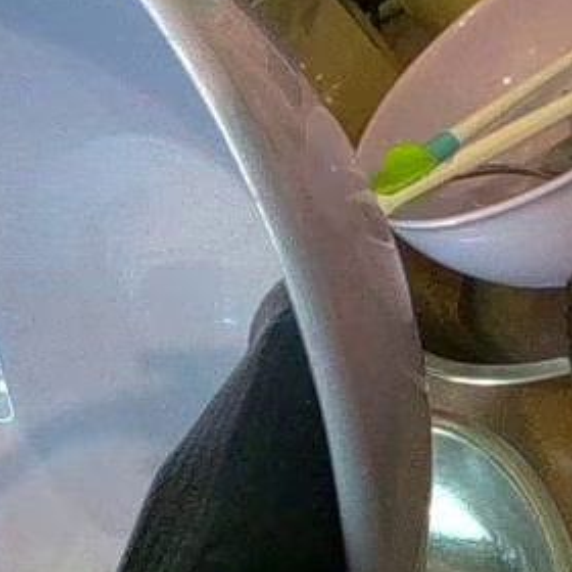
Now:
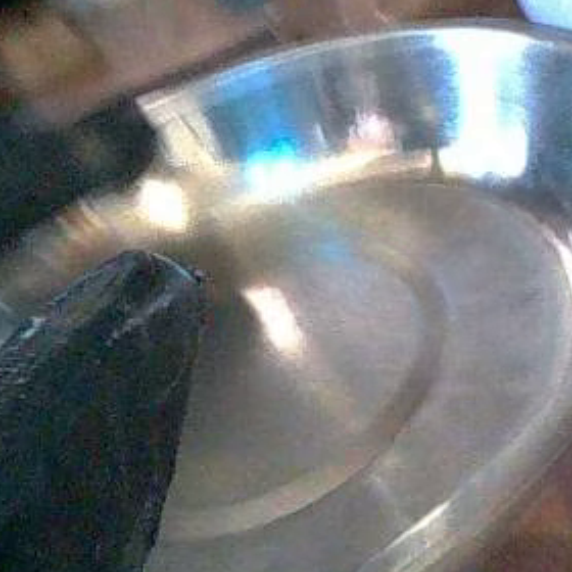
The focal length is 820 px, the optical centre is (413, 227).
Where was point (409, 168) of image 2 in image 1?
hidden
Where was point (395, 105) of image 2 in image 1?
hidden
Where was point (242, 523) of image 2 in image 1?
out of view
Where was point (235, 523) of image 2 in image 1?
out of view
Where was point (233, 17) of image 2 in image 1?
hidden
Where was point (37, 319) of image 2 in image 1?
on the gripper
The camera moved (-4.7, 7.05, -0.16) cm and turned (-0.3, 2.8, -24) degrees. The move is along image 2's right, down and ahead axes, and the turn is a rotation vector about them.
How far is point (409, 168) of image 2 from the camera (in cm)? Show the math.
Match in image 1: hidden, so can't triangulate
Depth ≈ 19.5 cm
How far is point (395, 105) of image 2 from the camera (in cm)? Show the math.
Match in image 1: hidden, so can't triangulate
Depth ≈ 19.5 cm
